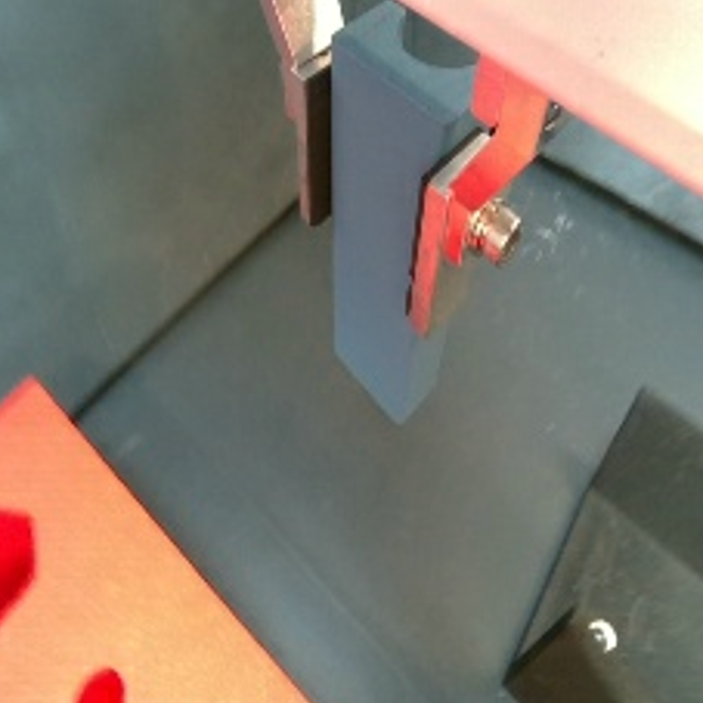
### I want the one farther from the camera, the point at [524, 373] or the point at [10, 698].
point at [524, 373]

### The point at [78, 673] is how far from the camera (cm)? Digits only.
14.8

### Tell me: the point at [645, 224] or the point at [323, 515], which is nearer the camera?
point at [323, 515]

### Depth to the point at [379, 113], please. In cm, please. Digits only.
12.5

### If you stretched a string from the point at [379, 113] straight to the point at [323, 515], how long would it be (cm)? Digits only.
14.2

### Report the depth value at the point at [162, 658]. In cm, please. Digits only.
15.0

### How far does the point at [645, 224] sit from the point at [10, 698] (cm)? Digits only.
35.3

